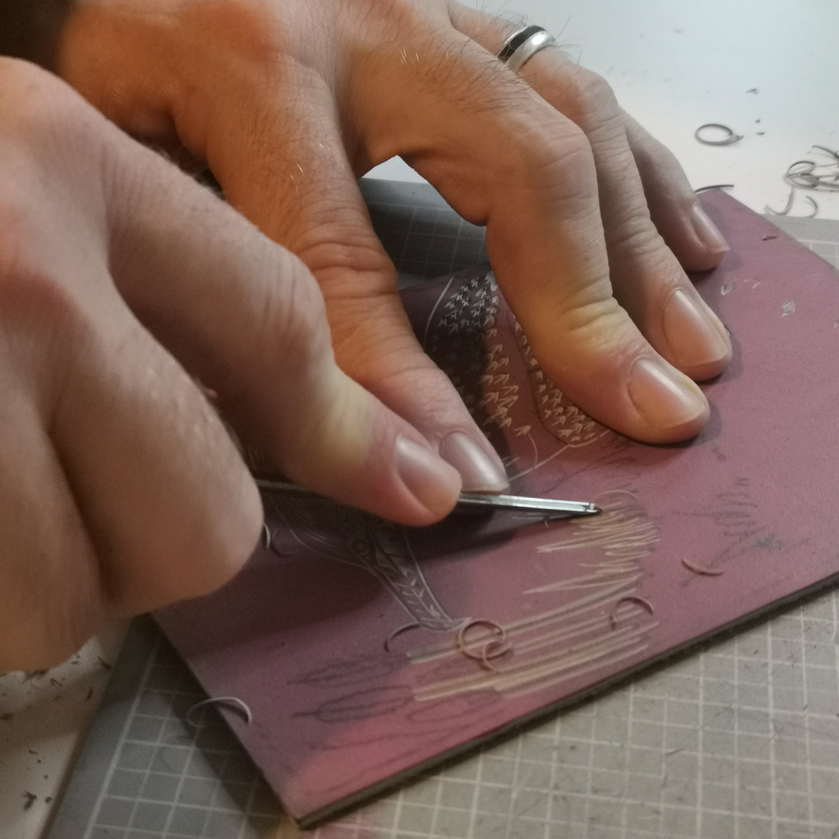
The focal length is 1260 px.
the curled lino scrap on table @ (219, 701) z-depth - 20 cm
point-to-point distance the silver ring @ (523, 46)–the thin metal shaft of tool @ (479, 500) - 11 cm
pixel (584, 705) or the silver ring @ (523, 46) in front - Pixel (584, 705)
